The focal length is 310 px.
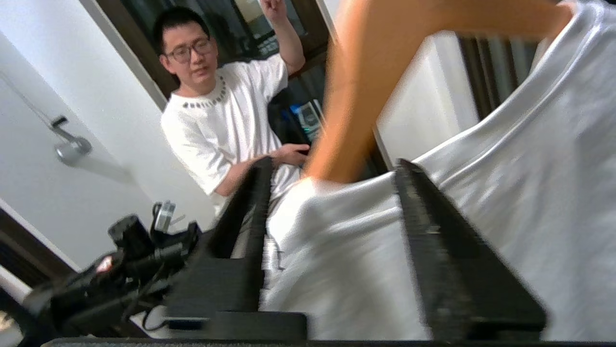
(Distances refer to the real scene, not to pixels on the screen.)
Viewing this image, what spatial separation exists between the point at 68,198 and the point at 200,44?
0.735m

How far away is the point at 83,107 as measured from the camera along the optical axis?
1.319 meters

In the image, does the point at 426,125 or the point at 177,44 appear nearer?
the point at 177,44

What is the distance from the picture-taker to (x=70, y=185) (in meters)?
1.154

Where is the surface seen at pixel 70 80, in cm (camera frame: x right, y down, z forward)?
(-97.7, -38.5, 127.3)

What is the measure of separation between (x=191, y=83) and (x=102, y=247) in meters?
0.700

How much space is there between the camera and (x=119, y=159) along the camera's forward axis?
1.422 meters

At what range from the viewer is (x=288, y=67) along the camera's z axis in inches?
50.88

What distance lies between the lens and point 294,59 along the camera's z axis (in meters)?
1.268

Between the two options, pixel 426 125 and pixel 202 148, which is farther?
pixel 426 125

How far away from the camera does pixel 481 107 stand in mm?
1328

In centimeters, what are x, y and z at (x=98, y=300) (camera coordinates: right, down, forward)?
(-39.8, 23.9, 58.9)

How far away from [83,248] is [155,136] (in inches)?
21.22

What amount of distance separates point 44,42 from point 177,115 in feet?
2.161

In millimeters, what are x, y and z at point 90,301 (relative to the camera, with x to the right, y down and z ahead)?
(-414, 243, 589)

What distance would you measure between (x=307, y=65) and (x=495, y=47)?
0.739 meters

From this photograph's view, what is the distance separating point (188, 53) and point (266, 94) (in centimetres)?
33.7

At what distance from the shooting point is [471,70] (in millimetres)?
1259

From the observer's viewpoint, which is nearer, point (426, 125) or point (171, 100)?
point (171, 100)

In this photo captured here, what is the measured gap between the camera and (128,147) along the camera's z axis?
140.5cm

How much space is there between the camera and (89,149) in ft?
4.018
